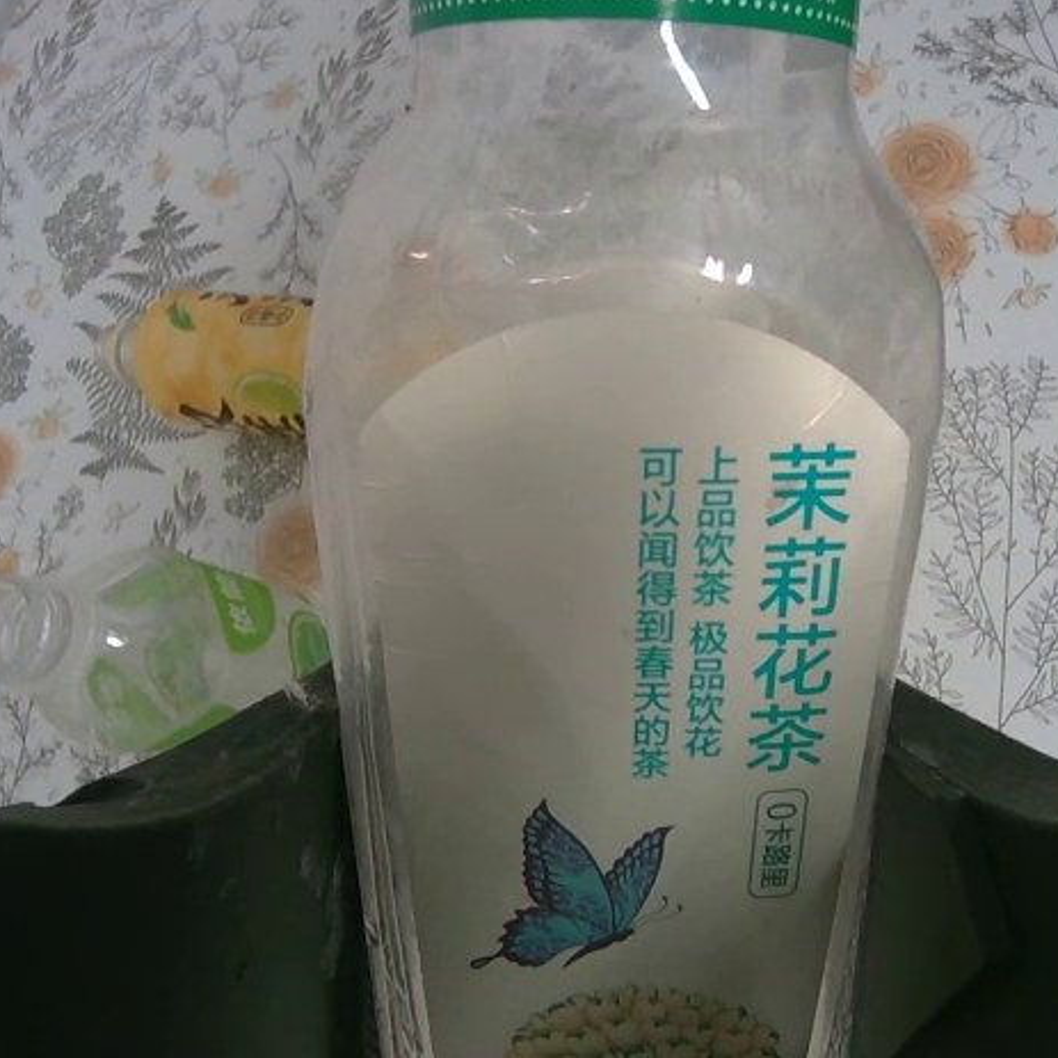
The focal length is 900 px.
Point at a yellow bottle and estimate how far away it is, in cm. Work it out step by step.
Pixel: (225, 357)
Edges: (197, 428), (210, 292)
Size in the image = √((210 - 197)² + (428 - 292)²) = 137 px
Real size ≈ 6.0 cm
Depth = focal length · real size / size in the image = 900 · 6.0 / 137 = 39.4 cm
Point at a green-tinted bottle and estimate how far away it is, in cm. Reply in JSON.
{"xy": [156, 647], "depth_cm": 27.2}
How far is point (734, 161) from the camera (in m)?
0.07
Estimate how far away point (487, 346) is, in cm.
6.6
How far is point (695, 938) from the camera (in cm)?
8.1
